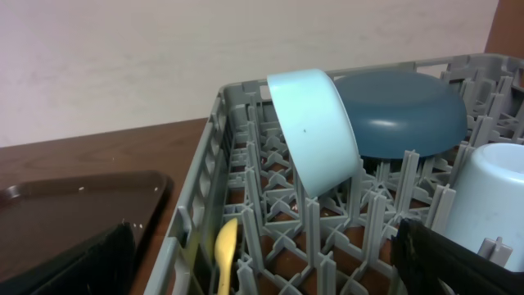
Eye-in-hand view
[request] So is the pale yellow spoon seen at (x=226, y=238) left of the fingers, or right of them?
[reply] Left.
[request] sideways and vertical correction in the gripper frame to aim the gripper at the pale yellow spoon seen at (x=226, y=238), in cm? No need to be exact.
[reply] 3 centimetres left, 12 centimetres down.
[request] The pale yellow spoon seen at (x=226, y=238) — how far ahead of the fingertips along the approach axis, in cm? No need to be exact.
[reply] Approximately 12 centimetres.
